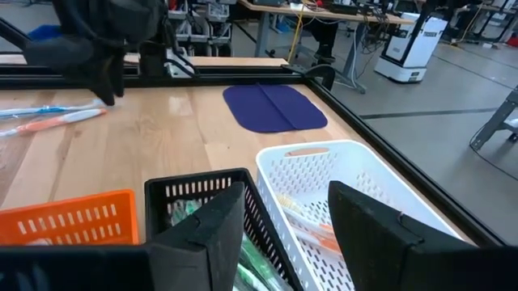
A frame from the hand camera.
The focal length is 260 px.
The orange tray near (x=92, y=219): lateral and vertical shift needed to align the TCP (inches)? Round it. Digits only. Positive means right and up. [-7, -4]
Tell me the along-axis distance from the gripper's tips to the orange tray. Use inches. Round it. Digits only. 4
